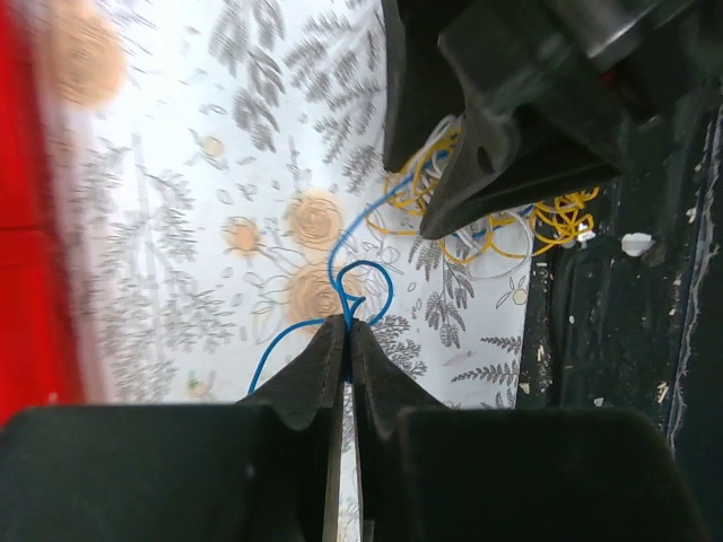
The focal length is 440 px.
In this picture, how far from the camera is pixel (323, 274) in centimetres? A rough figure will do. Say it as you would aloud.

twenty-four centimetres

how far away is pixel (218, 295) from the camera in this shot
Answer in centimetres. A rough figure will do. Say it as you would aloud.

twenty-four centimetres

Quick check: how far is pixel (430, 490) from pixel (112, 122) in centimetres? A rough figure will do. Say it as you would aloud.

twenty-five centimetres

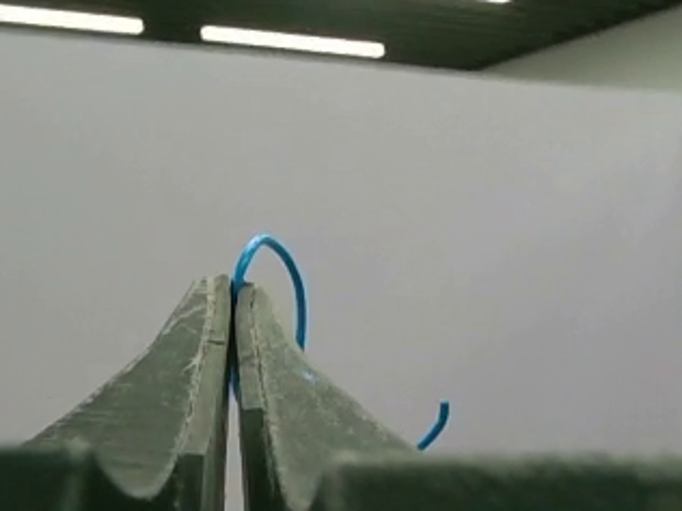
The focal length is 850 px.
In this picture, how far from the camera is pixel (337, 326) in centimetres? A rough figure will do. Say it as you would aloud.

eighty-one centimetres

how far away is pixel (145, 108) from the camera in this shot
Answer in centimetres. A rough figure will do. Say it as you would aloud.

seventy-one centimetres

Quick check: how far is pixel (329, 104) from pixel (337, 326) in centimetres? A rough figure will do. Say it as you would aloud.

twenty-one centimetres

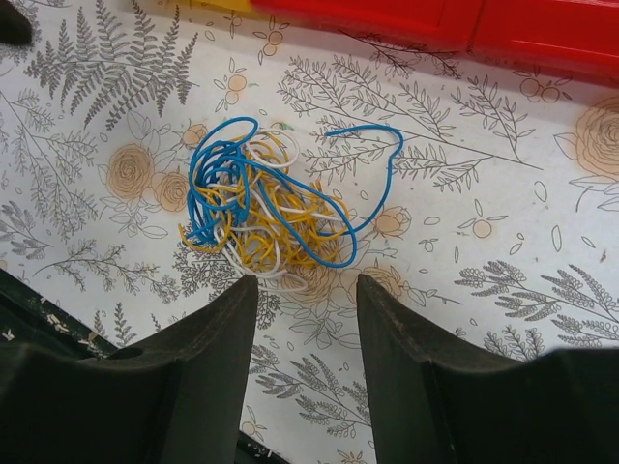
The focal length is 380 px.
In this picture, how far from the camera is pixel (488, 284) in centimetres? A rough figure will do. Say it as you would aloud.

twenty centimetres

how far away is pixel (536, 84) from the camera in this shot
Answer in centimetres. A rough figure will do. Say it as you would aloud.

nineteen centimetres

Quick check: how far is pixel (339, 99) from pixel (536, 84) in centimetres? A rough figure will do. Say it as you would aloud.

ten centimetres

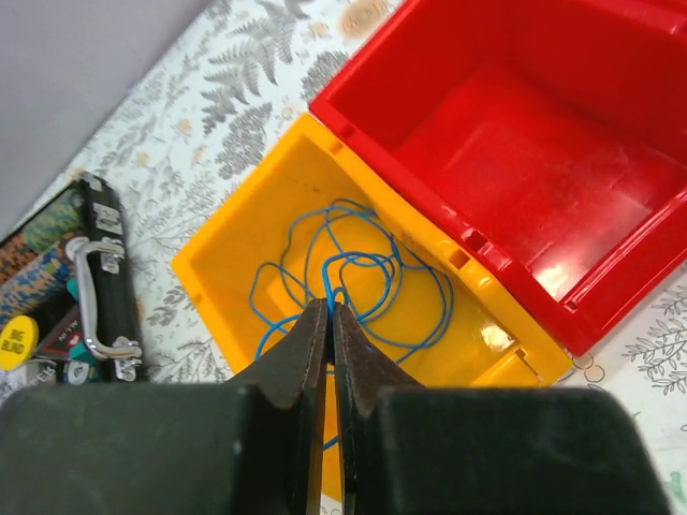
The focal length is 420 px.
In this picture, how far from the camera is pixel (236, 46) in centimetres? A rough figure will do. Say it as you would aloud.

forty centimetres

how far away is pixel (477, 19) from the camera in this shot
Answer in centimetres. A rough figure will do. Say it as you would aloud.

twenty-four centimetres

Quick check: how far is pixel (391, 32) from pixel (454, 350) in centimetres? A rough figure will do. Say it as you would aloud.

eighteen centimetres

